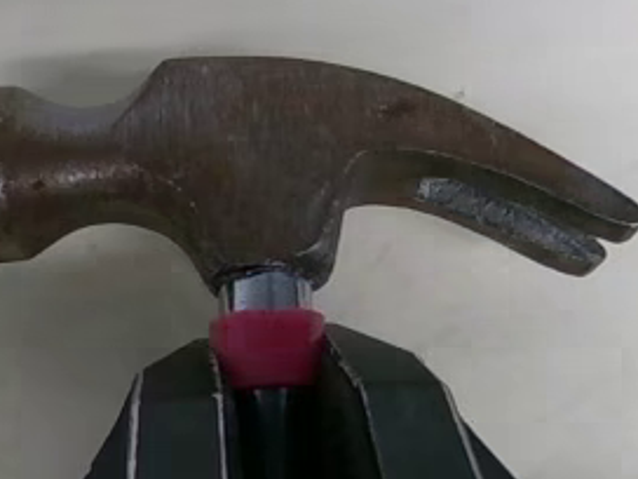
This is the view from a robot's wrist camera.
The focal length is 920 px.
### Pixel (x=315, y=273): more than 17cm from the lens or not? Return a boolean.
false

### Quick one: depth of the hammer at (x=249, y=179)?
roughly 10.2cm

### am i right that pixel (x=97, y=289) is further from camera than pixel (x=193, y=444)
Return a boolean.
true

### How far from the hammer at (x=249, y=179) is pixel (x=315, y=273)?
roughly 1.3cm

### What depth would a depth sensor at the camera report for pixel (x=97, y=132)?
roughly 10.0cm

### Does pixel (x=94, y=62) lie beyond 21cm of the camera? Return a boolean.
false

### At what distance from the camera does pixel (x=596, y=90) appear?
roughly 12.7cm

